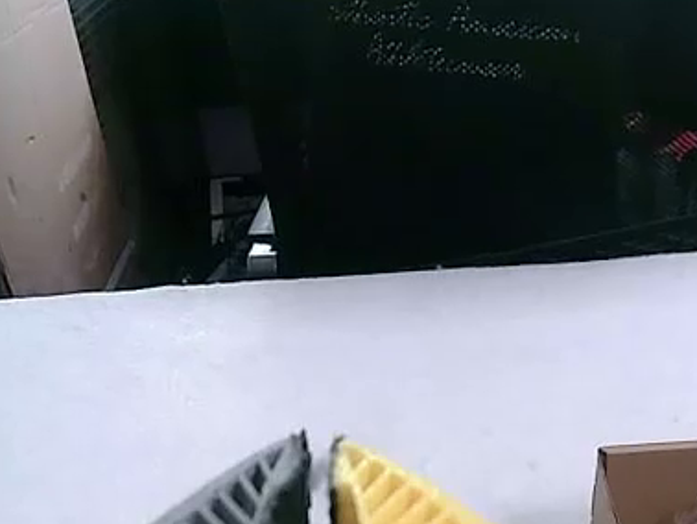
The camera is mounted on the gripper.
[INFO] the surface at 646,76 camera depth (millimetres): 644
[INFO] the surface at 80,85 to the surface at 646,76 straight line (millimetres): 1288
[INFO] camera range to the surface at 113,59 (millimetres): 1872
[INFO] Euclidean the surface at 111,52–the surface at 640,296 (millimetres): 1601
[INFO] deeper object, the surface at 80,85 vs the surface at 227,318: surface at 80,85
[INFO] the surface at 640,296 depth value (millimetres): 503
